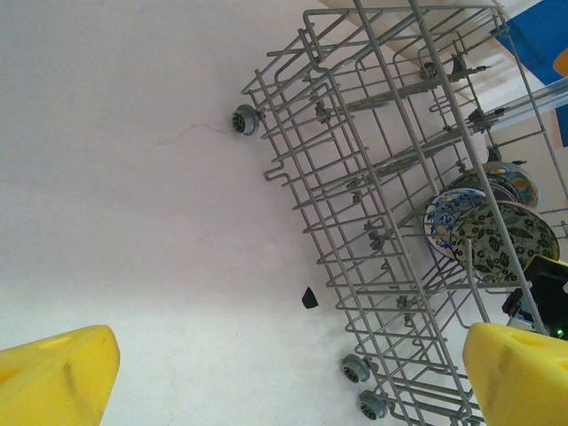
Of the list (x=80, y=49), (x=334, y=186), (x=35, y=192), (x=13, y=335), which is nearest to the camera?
(x=13, y=335)

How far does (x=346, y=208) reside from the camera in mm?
452

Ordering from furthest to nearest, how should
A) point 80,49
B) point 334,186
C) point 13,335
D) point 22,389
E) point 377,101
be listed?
1. point 377,101
2. point 334,186
3. point 80,49
4. point 13,335
5. point 22,389

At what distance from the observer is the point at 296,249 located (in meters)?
0.434

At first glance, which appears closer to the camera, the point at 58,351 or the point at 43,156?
the point at 58,351

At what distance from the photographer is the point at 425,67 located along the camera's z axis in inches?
26.01

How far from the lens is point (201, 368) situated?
337 millimetres

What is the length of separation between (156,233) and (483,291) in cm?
59.7

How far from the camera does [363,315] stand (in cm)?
39.2

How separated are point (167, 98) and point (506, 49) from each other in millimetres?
660

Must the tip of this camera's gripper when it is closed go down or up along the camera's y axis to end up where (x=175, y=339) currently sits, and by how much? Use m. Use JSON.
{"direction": "down", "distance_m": 0.085}

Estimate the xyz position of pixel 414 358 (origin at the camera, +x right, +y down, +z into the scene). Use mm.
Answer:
(191, 215, 508)

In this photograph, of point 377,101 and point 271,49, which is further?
point 377,101

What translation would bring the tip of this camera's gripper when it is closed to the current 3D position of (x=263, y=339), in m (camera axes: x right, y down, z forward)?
(-0.025, 0.104, 0.288)

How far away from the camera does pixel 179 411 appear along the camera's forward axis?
317 mm

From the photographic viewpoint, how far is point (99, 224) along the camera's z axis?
312mm

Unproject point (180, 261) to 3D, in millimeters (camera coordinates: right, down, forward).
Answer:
(-103, 49, 347)

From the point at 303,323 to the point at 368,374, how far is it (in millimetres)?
100

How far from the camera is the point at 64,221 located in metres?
0.297

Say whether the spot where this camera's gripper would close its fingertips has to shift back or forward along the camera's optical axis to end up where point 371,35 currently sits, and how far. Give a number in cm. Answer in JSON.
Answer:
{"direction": "forward", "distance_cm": 16.6}

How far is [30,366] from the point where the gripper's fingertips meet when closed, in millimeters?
58

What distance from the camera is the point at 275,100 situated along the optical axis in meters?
0.447

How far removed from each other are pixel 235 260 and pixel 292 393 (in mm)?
163

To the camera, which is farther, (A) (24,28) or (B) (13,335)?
(A) (24,28)

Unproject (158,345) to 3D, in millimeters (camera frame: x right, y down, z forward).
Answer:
(-116, 123, 319)

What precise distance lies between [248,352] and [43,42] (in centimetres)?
35.8

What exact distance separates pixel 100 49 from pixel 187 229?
0.199 m
